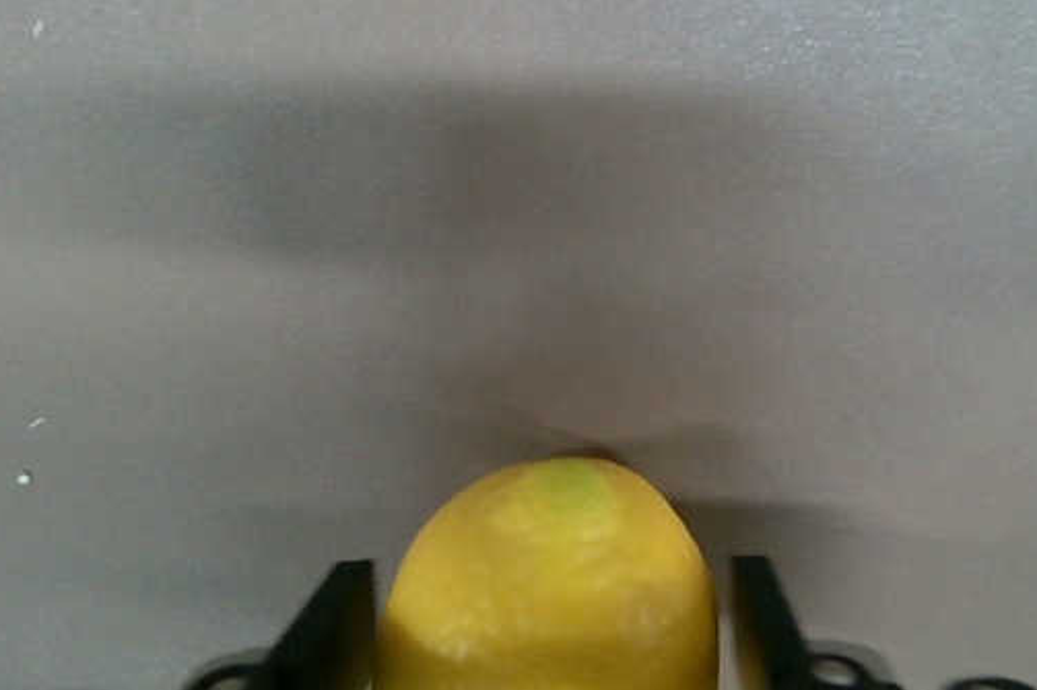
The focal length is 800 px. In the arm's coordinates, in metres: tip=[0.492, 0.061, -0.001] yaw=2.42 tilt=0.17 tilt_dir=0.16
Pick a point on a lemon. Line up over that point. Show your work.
Lemon: pixel (547, 645)
Spot straight below the gripper: (552, 587)
Error right in the picture ≈ 0.005 m
Error up in the picture ≈ 0.015 m, after correcting for the viewing angle (in raw pixels, the point is below the landing spot)
Picture right, in the arm's axes = (cos(yaw), sin(yaw)) = (cos(2.42), sin(2.42)) = (-0.751, 0.661)
Picture up, in the arm's axes = (-sin(yaw), cos(yaw)) = (-0.661, -0.751)
Move = error right * picture right + error up * picture up = 0.005 * (-0.751, 0.661) + 0.015 * (-0.661, -0.751) = (-0.014, -0.008) m
Goal = tip + move = (0.492, 0.061) + (-0.014, -0.008) = (0.478, 0.053) m
Distance to move = sqrt((-0.014)^2 + (-0.008)^2) = 0.016 m
Lined up before moving (within 0.02 m)? 0.016 < 0.02, so yes
